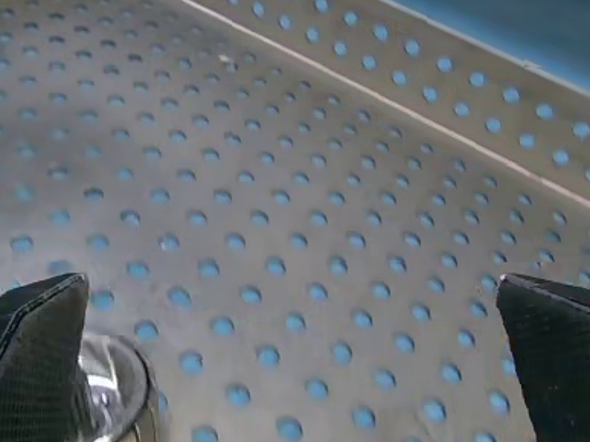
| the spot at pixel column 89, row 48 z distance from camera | 9.7 in |
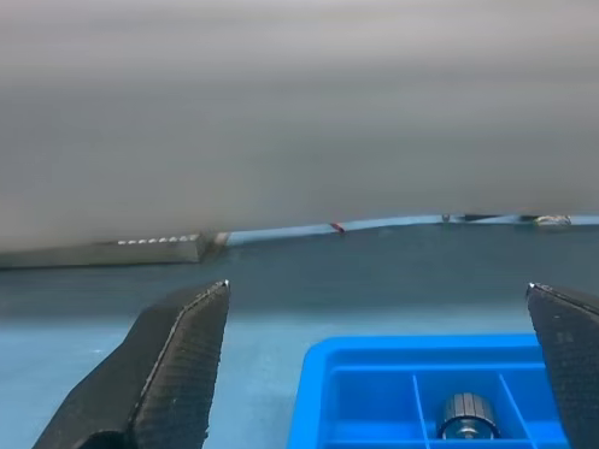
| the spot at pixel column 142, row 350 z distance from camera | 2.8 in |
